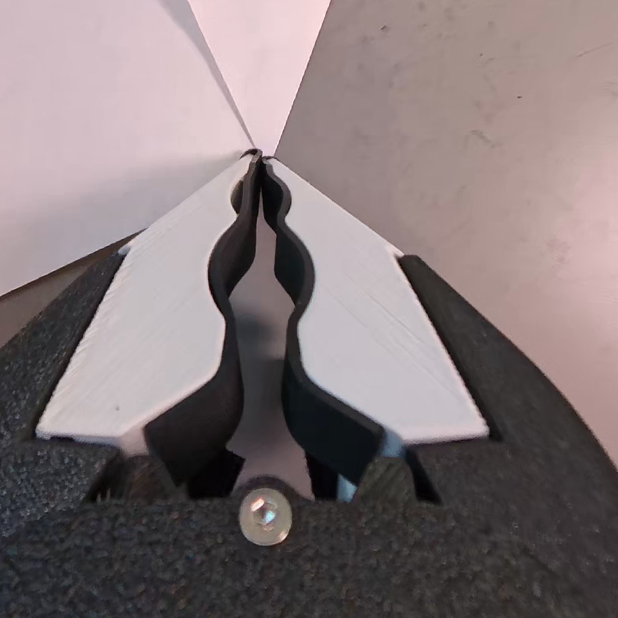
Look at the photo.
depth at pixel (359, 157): 14.8cm
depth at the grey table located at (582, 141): 15.1cm
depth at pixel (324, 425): 7.5cm
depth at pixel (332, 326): 8.4cm
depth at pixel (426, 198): 15.1cm
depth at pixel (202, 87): 14.1cm
